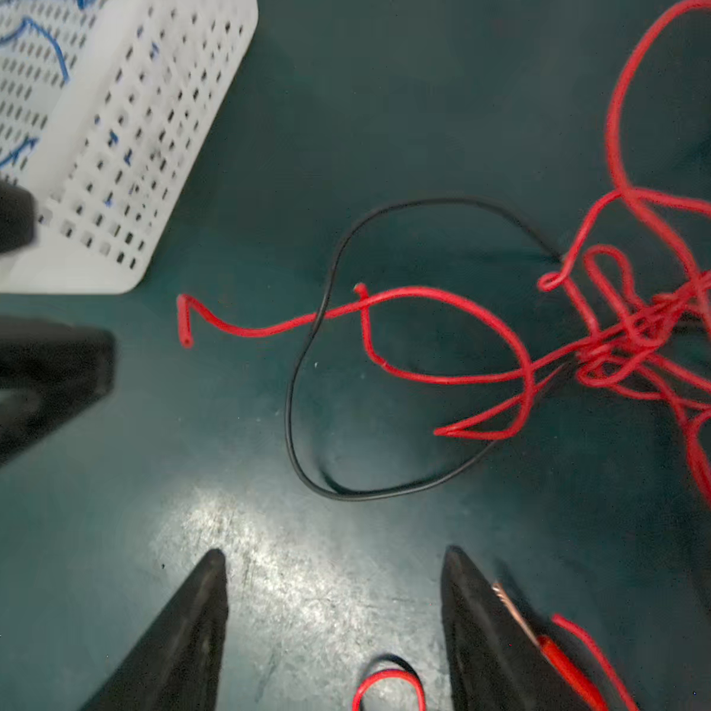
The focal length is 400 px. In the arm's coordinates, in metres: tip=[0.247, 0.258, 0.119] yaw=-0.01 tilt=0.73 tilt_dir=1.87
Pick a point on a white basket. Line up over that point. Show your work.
White basket: pixel (121, 124)
Spot straight below the gripper: (386, 504)
Gap right in the image ≈ -0.099 m
Gap up in the image ≈ 0.154 m
Image right, in the arm's axes = (cos(yaw), sin(yaw)) = (cos(-0.01), sin(-0.01)) = (1.000, -0.010)
Image up, in the arm's axes = (-sin(yaw), cos(yaw)) = (0.010, 1.000)
Move = gap right × image right + gap up × image up = -0.099 × (1.000, -0.010) + 0.154 × (0.010, 1.000) = (-0.097, 0.155) m
Target = tip + move = (0.247, 0.258) + (-0.097, 0.155) = (0.150, 0.413) m
Length of the move = √((-0.097)² + 0.155²) = 0.183 m
Lined up before the move (within 0.02 m)? 0.183 ≥ 0.02, so no
